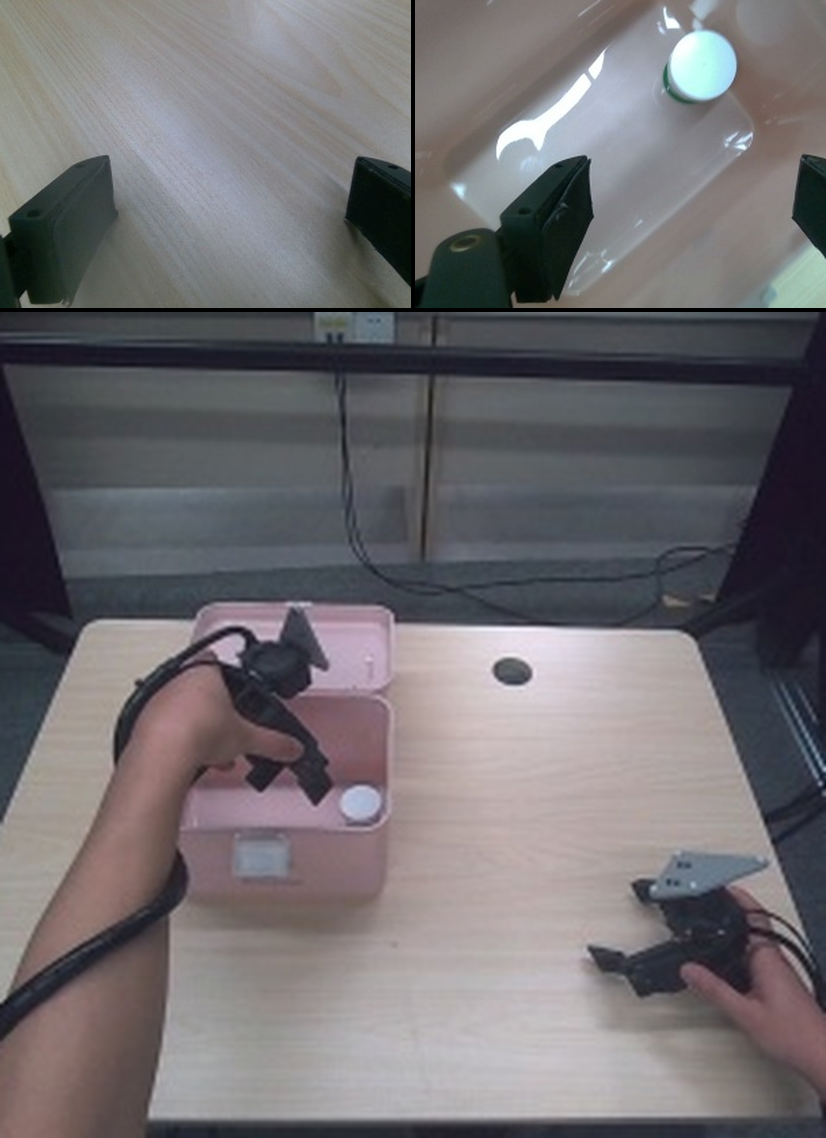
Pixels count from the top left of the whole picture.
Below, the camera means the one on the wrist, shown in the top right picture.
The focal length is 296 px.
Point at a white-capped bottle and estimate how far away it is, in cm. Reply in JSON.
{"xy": [701, 65], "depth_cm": 17.5}
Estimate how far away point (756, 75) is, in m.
0.20
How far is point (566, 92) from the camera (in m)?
0.22
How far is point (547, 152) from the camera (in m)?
0.22
